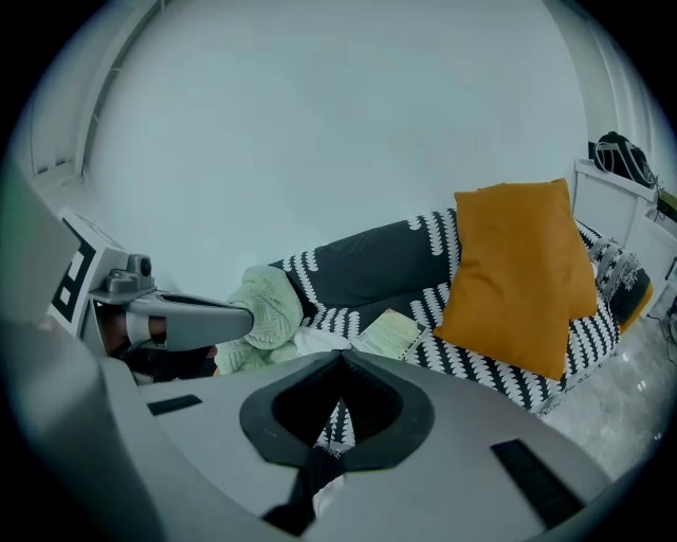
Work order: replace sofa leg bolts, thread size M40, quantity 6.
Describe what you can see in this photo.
A sofa with a black and white patterned cover stands against a plain pale wall, with mustard-orange cushions, a light green cloth and a thin booklet on it. Grey gripper parts fill the bottom of the view, and another device with a black and white marker is at the left. A dark object sits on a white cabinet at the far right.
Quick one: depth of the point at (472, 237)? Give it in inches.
15.2
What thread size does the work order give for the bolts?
The thread size given is M40.
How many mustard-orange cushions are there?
There are two, one partly behind the other.
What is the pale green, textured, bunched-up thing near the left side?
A soft cloth, like a towel or blanket
